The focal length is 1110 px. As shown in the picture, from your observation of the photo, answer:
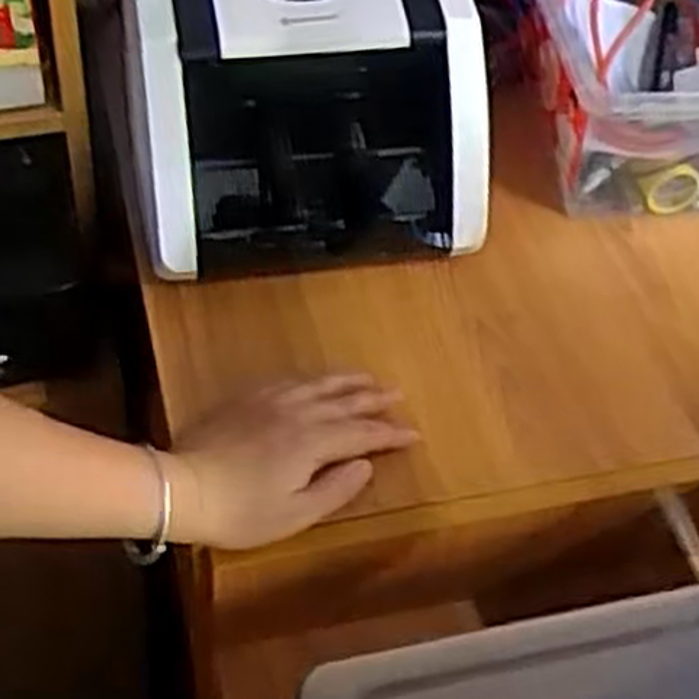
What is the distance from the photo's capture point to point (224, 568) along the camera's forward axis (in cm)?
61.1

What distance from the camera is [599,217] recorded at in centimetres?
81.2

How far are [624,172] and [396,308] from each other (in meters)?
0.198

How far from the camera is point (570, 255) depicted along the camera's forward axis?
30.77 inches

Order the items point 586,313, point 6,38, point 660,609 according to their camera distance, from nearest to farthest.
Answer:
1. point 660,609
2. point 6,38
3. point 586,313

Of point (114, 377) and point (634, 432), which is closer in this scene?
point (634, 432)

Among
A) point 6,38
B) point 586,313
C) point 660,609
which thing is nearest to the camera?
point 660,609

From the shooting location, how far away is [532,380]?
2.329ft

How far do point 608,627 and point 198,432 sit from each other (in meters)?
0.242

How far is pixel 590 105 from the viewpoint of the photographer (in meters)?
0.728

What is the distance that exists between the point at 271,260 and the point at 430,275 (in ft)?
0.370

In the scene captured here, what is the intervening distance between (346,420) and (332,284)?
13.1 centimetres

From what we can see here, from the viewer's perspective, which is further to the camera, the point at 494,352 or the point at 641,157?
the point at 641,157

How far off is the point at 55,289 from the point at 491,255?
1.002 ft

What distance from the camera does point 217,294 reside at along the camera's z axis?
2.414 feet

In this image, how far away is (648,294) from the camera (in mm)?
762

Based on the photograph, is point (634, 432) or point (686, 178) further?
point (686, 178)

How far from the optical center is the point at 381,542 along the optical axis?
633 millimetres

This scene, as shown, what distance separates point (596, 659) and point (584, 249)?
1.003 feet

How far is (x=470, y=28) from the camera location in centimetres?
70.8

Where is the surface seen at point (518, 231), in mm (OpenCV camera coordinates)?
(120, -84, 796)

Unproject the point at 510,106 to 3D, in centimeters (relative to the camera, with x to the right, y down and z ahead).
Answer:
(12.8, -19.3, 88.4)

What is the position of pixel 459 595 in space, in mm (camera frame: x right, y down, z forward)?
(69, 155, 717)
